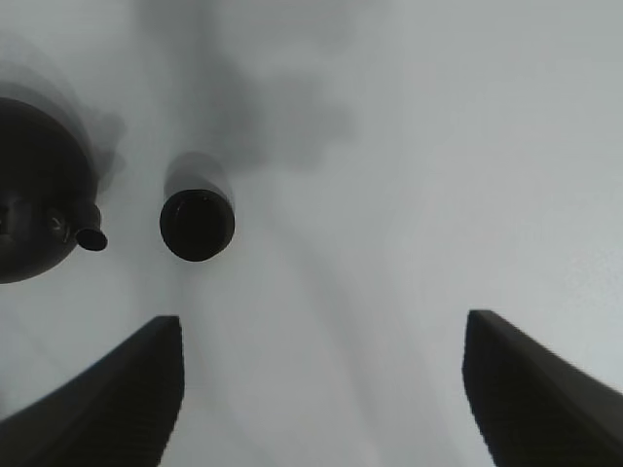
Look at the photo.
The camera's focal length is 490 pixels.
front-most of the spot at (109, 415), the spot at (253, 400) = spot at (109, 415)
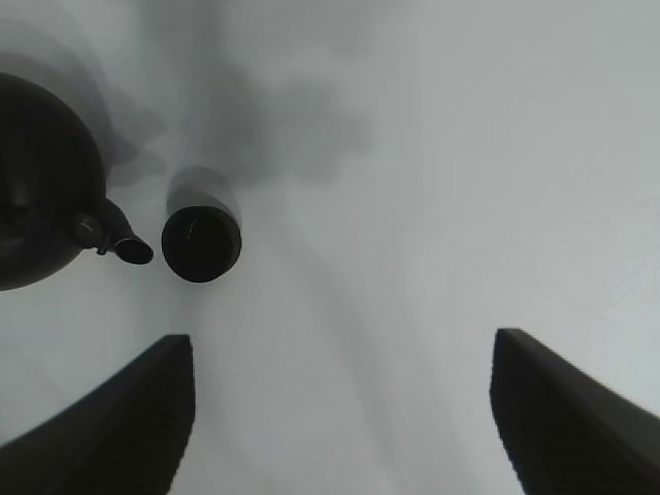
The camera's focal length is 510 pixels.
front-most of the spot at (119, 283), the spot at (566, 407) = spot at (566, 407)
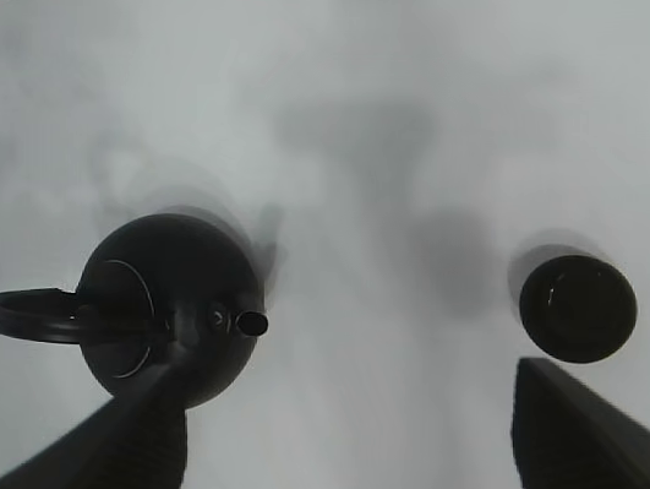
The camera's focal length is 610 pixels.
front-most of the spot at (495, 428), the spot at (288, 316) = spot at (495, 428)
